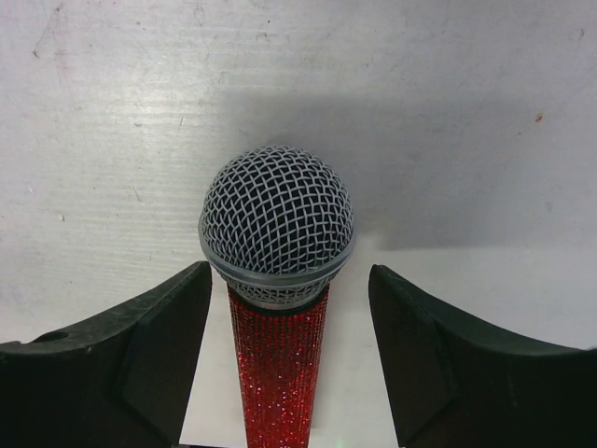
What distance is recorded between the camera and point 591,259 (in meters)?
0.16

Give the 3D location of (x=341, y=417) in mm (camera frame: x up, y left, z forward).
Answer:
(-137, -32, 257)

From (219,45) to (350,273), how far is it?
0.358ft

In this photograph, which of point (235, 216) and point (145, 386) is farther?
point (235, 216)

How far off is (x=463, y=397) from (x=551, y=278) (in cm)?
13.4

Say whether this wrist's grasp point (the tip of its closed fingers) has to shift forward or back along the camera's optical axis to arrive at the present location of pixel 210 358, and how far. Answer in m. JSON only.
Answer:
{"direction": "forward", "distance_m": 0.070}

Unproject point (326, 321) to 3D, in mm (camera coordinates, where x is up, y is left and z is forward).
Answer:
(-52, -16, 194)

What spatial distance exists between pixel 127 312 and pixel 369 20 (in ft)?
0.35

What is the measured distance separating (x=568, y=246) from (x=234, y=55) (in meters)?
0.16

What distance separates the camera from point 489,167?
0.14m

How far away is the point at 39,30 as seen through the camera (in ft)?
0.37

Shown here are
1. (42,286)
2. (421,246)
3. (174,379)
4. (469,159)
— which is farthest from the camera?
(42,286)

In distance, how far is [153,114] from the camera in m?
0.13

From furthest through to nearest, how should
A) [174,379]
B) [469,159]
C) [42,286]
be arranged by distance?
1. [42,286]
2. [469,159]
3. [174,379]

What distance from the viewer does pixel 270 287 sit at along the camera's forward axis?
0.10 metres

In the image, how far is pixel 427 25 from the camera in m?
0.11

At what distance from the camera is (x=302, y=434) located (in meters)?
0.20

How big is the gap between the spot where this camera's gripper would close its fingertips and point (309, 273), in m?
0.05

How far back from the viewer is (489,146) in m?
0.13

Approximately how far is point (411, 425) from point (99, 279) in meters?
0.16

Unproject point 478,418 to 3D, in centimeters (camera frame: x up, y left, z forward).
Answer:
(-3.5, -3.3, 6.5)

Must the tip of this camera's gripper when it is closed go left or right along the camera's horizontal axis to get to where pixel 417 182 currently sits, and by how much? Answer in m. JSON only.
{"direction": "right", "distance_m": 0.049}

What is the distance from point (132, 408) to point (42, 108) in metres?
0.11

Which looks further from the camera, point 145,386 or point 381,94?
point 381,94

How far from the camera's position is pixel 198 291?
0.419 feet

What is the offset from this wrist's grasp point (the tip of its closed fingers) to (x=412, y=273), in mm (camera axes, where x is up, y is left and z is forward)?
(-5, -57, 21)
